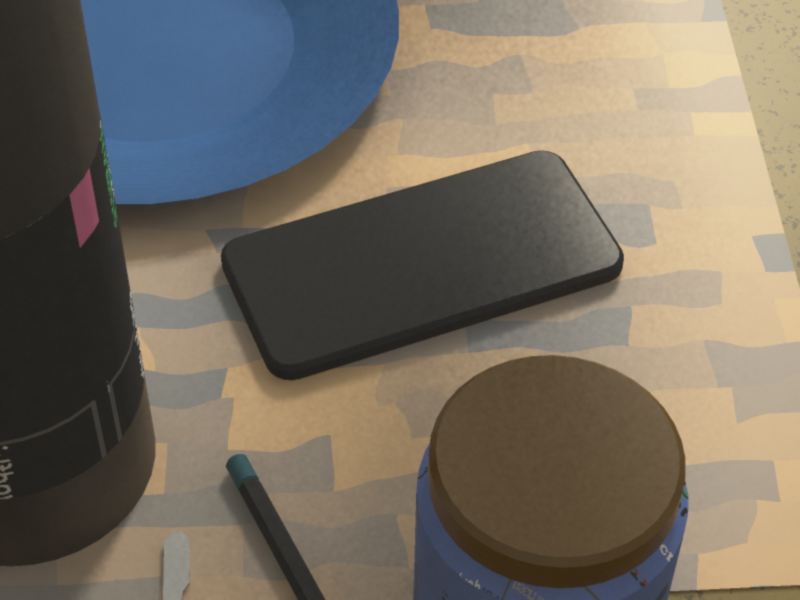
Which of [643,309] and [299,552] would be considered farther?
[643,309]

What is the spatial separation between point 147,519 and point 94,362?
85 mm

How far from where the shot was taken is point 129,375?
54.9cm

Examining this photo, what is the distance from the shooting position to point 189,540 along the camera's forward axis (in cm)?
57.7

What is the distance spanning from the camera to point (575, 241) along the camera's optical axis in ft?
2.154

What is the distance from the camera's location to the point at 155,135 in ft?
2.286

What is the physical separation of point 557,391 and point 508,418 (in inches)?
0.69

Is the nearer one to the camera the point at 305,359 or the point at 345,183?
the point at 305,359

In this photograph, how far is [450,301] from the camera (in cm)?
63.7

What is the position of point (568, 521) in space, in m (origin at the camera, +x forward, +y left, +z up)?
(0.475, -0.046, -0.060)

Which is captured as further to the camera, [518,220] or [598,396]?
[518,220]

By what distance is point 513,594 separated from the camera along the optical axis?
0.481m

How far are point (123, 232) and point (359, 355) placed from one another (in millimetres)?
111

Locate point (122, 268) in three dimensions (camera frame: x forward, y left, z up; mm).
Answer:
(524, 84, 9)

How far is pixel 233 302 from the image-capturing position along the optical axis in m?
0.647

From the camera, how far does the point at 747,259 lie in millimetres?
663

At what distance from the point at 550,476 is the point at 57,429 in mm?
152
